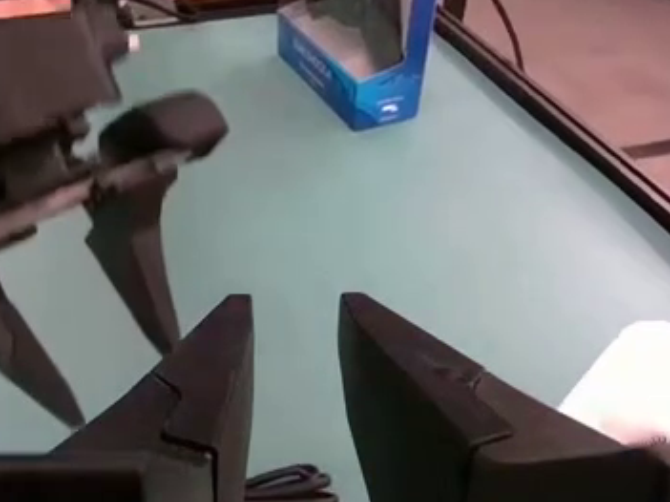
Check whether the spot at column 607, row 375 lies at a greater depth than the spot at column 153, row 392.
yes

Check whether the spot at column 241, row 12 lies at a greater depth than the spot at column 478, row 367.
yes

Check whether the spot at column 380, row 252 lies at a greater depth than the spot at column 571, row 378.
yes

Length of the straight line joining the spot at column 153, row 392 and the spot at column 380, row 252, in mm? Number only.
362

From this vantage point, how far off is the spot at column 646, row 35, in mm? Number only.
2585

